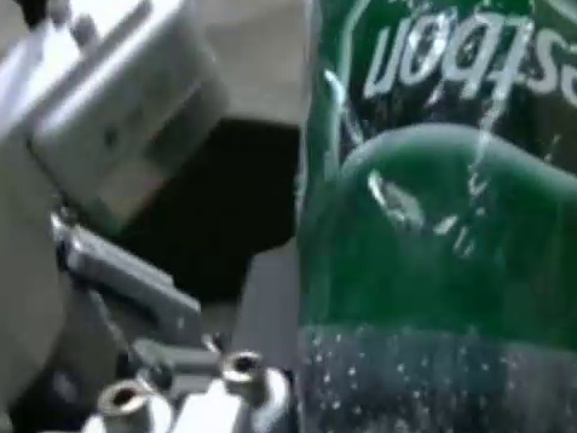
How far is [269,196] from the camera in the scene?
530 mm

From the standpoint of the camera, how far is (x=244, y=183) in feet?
1.710

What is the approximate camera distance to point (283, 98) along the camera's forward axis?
48.2 cm

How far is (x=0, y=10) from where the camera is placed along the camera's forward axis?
405 mm
